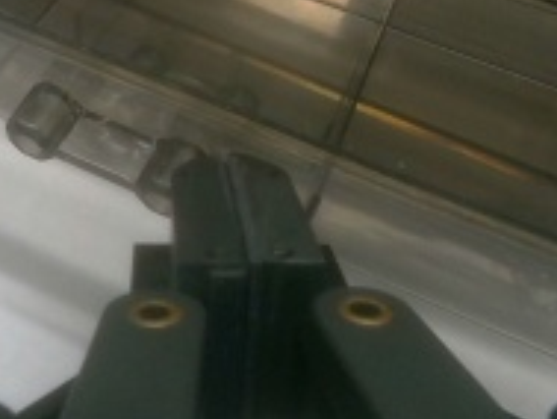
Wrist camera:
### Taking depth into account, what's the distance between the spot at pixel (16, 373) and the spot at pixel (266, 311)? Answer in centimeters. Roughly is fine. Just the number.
8

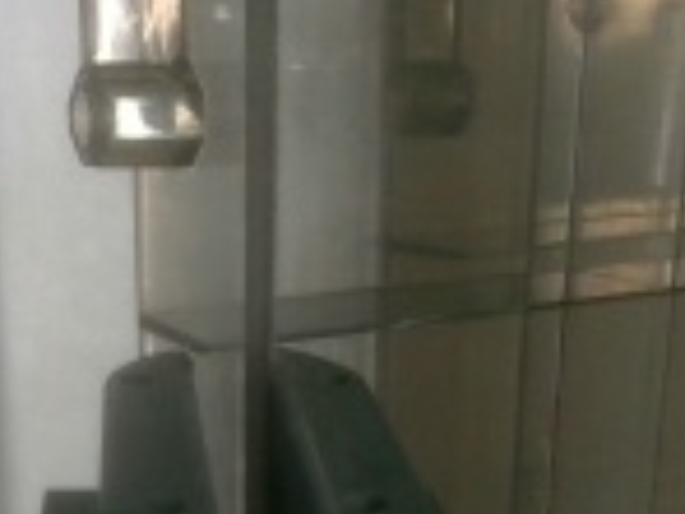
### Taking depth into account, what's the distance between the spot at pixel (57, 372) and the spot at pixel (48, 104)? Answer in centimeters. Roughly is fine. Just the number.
4

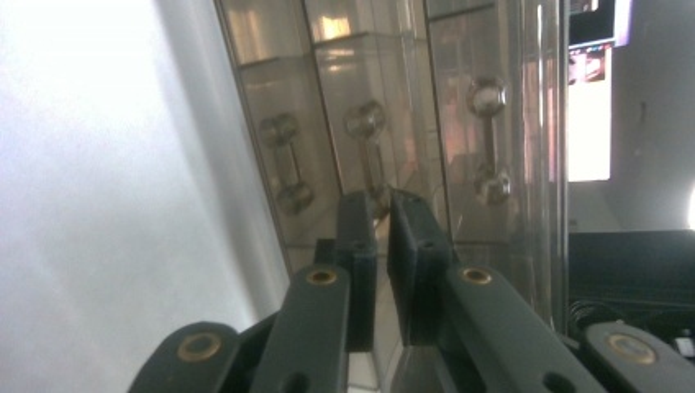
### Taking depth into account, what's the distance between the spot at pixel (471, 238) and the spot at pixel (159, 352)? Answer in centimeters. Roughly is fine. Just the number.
9

